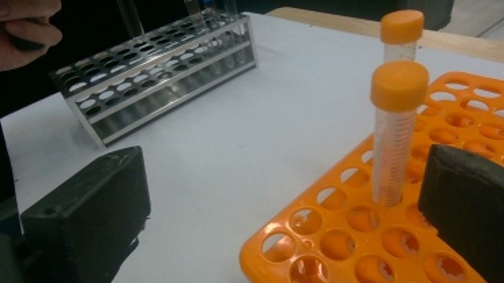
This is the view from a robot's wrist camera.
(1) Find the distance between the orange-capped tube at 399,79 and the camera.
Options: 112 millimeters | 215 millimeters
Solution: 112 millimeters
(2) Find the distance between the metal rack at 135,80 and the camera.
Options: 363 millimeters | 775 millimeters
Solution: 363 millimeters
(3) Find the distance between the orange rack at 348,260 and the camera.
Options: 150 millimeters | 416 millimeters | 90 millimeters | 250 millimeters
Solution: 150 millimeters
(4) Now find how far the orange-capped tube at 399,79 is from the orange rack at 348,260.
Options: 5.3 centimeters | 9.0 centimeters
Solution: 9.0 centimeters
